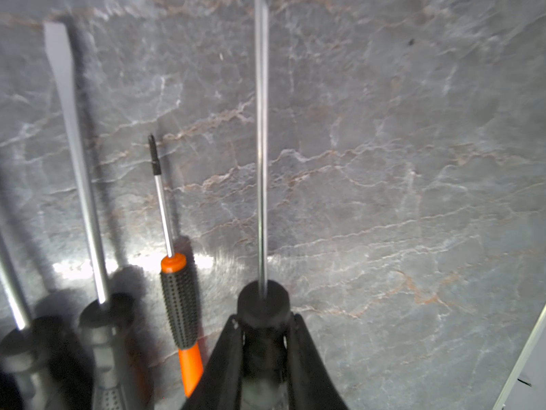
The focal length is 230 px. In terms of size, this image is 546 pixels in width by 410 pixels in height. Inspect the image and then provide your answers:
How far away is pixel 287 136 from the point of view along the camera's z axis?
0.326 ft

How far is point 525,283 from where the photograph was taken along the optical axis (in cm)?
16.4

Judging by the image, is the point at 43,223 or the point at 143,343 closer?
the point at 43,223

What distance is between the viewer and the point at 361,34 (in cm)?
9.2

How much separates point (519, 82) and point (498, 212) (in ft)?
0.21

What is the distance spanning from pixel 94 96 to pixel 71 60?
0.01 meters

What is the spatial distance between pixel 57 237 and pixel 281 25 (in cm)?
12.3

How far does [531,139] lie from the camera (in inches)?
4.91

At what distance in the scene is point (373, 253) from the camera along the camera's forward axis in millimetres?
130

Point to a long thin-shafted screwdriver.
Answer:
[261,177]

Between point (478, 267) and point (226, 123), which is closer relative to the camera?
point (226, 123)

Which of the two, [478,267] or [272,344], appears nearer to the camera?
[272,344]

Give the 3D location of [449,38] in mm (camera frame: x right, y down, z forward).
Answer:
(74, -65, 99)

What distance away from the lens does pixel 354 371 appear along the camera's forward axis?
0.16 meters

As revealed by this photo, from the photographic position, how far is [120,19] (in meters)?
0.07

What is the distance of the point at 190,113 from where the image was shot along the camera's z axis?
8.9 cm

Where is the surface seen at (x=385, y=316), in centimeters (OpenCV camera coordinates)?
(7.0, 6.5, 14.9)

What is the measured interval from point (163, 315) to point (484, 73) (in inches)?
7.39
